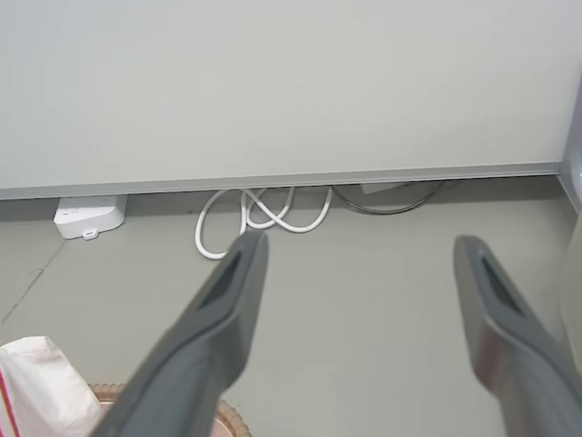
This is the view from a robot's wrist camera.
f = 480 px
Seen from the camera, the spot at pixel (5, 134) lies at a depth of 26.9 inches.
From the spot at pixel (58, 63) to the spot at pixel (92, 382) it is 14.7 inches.
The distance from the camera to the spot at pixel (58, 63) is 23.5 inches.
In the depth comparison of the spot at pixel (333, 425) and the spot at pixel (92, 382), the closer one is the spot at pixel (333, 425).
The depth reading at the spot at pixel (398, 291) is 22.6 inches.
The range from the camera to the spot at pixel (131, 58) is 22.7 inches.
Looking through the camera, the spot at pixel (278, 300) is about 23.5 inches away.
